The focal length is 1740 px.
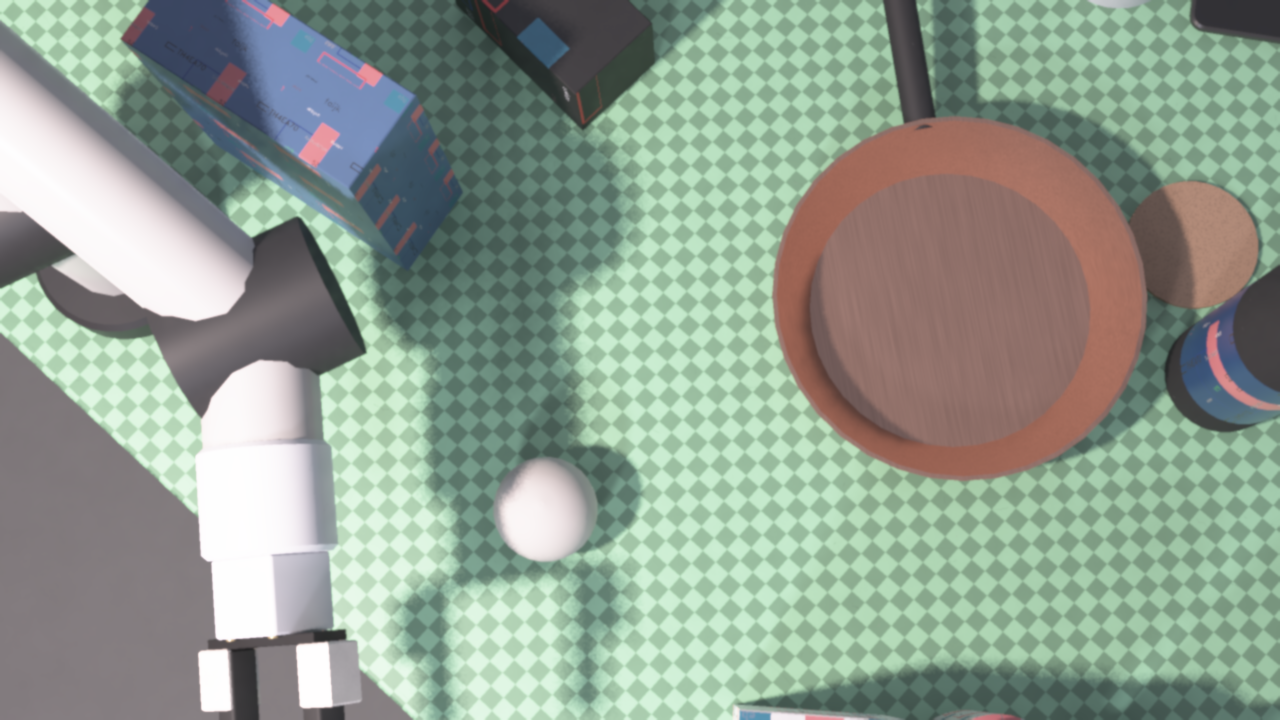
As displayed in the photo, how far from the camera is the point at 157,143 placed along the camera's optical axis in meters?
1.205

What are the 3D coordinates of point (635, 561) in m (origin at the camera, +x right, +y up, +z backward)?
(-0.003, -0.132, -1.144)

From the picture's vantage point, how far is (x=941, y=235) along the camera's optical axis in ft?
3.844

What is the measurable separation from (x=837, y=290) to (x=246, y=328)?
0.417m

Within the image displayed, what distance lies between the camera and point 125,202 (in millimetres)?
894

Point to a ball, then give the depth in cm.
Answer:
[545, 509], 108.5 cm

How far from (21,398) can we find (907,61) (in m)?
1.364

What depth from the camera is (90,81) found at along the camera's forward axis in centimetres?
121.5

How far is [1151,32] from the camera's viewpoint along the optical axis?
3.925 ft

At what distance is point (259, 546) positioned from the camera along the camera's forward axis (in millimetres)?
921

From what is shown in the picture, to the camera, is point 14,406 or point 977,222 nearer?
point 977,222

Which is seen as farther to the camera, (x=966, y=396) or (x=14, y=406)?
(x=14, y=406)

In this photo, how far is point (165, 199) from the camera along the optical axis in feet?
2.978

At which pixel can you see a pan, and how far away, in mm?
(957, 289), 1165 mm

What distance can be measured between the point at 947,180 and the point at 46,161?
591 mm

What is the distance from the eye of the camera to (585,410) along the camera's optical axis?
1.163 metres

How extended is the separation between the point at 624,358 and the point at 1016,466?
26.6 centimetres

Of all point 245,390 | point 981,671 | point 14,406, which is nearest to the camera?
point 245,390

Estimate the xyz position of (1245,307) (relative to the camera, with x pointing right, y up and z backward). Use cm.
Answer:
(34.3, 3.0, -98.7)
